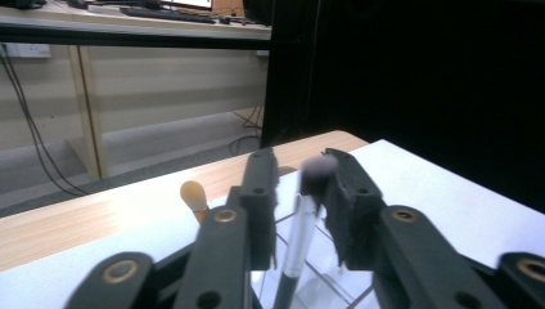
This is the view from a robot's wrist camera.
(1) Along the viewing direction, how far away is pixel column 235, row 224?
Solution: About 0.07 m.
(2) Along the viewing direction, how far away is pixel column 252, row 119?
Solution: About 2.08 m.
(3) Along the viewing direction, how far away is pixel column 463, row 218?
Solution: About 0.38 m.
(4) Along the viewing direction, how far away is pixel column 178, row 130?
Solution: About 1.72 m.
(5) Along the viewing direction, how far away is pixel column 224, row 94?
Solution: About 1.67 m.
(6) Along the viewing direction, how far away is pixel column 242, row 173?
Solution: About 0.42 m.
